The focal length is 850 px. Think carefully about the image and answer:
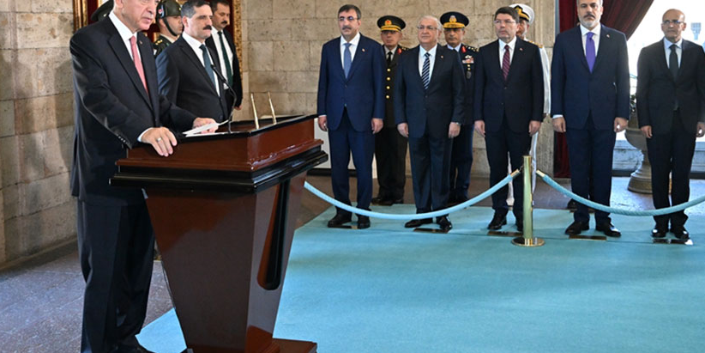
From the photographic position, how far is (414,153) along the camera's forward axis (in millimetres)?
6373

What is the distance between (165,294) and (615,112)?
3.19 meters

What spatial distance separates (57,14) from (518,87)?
3.27 meters

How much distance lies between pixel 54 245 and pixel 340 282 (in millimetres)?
2320

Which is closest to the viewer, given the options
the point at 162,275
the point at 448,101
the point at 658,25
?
the point at 162,275

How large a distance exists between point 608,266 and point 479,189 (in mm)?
2907

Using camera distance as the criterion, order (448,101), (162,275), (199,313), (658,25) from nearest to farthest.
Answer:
(199,313) < (162,275) < (448,101) < (658,25)

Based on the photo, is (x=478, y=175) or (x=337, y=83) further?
(x=478, y=175)

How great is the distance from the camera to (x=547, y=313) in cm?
417

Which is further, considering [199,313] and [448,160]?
[448,160]

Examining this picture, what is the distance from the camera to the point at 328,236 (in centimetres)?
611

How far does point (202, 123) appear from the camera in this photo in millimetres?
3390

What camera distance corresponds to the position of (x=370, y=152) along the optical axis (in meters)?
6.44

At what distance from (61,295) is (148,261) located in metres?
1.53

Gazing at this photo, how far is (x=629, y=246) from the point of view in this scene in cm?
558

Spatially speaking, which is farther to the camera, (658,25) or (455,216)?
(658,25)

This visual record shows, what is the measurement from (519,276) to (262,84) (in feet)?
16.5

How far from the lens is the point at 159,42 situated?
568 centimetres

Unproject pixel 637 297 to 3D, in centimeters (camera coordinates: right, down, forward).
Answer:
(151, 64, 441)

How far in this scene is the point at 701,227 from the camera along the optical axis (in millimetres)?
6113

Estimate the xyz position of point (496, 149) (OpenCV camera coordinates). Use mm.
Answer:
(1066, -197, 6220)

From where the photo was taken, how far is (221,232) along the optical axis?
2.94 meters

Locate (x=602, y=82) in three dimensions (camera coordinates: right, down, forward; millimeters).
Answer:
(1718, -648, 5716)
